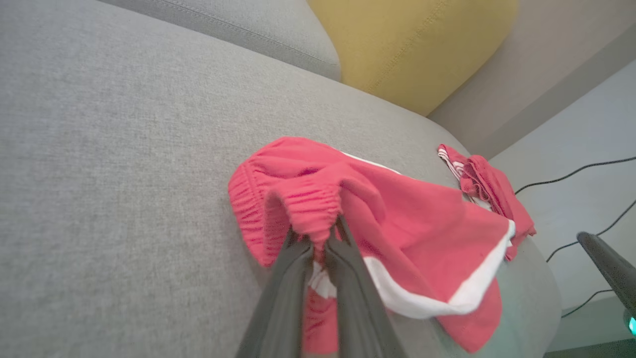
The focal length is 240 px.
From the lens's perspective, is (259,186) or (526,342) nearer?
(259,186)

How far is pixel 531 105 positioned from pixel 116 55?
833mm

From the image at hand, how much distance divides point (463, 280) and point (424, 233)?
0.153 ft

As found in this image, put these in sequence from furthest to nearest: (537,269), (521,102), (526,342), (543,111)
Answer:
1. (543,111)
2. (521,102)
3. (537,269)
4. (526,342)

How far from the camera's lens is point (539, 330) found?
0.292 meters

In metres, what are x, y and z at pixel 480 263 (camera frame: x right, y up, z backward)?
(0.124, -0.056, -0.182)

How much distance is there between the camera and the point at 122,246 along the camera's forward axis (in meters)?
0.113

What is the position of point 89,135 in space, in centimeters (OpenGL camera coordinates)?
(-12.9, 3.1, -13.2)

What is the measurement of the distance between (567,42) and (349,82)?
20.23 inches

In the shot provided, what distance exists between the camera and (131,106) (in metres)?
0.156

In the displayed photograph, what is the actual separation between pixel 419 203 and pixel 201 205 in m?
0.137

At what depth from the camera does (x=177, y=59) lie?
0.691ft

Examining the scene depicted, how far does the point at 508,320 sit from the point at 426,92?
1.854ft

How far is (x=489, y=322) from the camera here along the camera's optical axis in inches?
7.27

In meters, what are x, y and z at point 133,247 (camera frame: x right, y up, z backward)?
(-0.089, -0.028, -0.115)

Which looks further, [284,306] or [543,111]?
[543,111]

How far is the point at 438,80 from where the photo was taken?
24.43 inches

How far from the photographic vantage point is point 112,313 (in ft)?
0.325

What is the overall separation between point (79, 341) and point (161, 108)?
142mm

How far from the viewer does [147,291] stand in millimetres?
109

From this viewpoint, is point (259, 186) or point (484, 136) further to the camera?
point (484, 136)

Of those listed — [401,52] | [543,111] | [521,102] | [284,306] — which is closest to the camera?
[284,306]

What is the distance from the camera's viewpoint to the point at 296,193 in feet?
0.309
